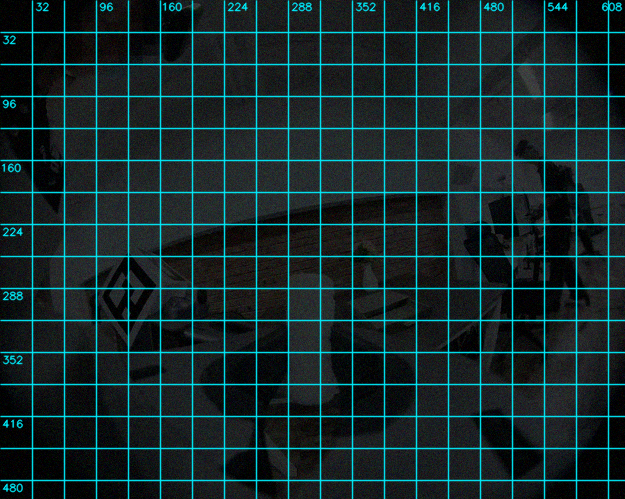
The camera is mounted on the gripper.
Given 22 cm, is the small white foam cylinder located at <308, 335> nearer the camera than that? Yes.
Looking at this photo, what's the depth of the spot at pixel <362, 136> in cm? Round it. 108 cm.
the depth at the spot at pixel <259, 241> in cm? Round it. 107 cm.
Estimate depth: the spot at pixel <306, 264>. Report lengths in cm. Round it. 109 cm.
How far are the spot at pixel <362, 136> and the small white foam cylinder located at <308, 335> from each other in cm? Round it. 154 cm.
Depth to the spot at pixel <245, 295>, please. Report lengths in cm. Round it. 103 cm.
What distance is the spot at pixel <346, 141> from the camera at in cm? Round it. 106 cm.
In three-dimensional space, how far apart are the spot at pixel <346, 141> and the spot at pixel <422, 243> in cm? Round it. 114 cm.
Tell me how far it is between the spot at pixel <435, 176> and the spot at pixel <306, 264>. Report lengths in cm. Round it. 154 cm.
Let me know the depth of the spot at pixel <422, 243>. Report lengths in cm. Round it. 120 cm.
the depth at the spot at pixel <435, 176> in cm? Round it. 115 cm.
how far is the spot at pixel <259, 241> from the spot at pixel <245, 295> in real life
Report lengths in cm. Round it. 42 cm.
